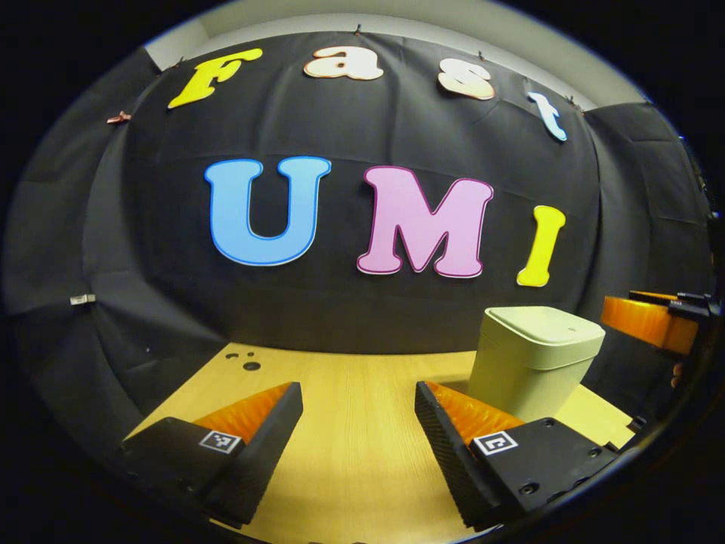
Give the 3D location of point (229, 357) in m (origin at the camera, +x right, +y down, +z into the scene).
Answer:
(-0.404, 0.294, 0.612)

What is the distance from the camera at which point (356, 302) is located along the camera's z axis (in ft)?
2.107

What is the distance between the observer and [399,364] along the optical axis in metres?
0.680

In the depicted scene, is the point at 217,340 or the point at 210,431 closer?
the point at 210,431

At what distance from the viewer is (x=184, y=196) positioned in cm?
51.5

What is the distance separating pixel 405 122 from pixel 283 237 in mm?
491

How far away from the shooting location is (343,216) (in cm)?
58.6

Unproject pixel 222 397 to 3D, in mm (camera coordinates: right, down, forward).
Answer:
(-327, 332, 423)

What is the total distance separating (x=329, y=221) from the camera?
0.586 metres

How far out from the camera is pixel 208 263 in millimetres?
569

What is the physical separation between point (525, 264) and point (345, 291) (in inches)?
22.40

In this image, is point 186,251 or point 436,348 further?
point 436,348

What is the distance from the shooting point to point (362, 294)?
2.089ft

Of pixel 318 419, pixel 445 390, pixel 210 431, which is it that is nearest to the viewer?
pixel 210 431

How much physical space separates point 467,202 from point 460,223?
69 mm

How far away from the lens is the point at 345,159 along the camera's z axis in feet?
1.832

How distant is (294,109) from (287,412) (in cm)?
75.1

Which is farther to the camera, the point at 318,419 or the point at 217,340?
the point at 217,340

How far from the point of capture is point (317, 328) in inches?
25.88

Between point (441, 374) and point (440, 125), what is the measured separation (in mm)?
815

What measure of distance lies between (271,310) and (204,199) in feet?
1.327

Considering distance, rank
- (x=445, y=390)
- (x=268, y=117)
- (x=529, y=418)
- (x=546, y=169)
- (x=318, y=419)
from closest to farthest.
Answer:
(x=445, y=390), (x=529, y=418), (x=318, y=419), (x=268, y=117), (x=546, y=169)

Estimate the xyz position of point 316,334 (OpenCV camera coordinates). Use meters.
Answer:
(-0.131, 0.203, 0.663)
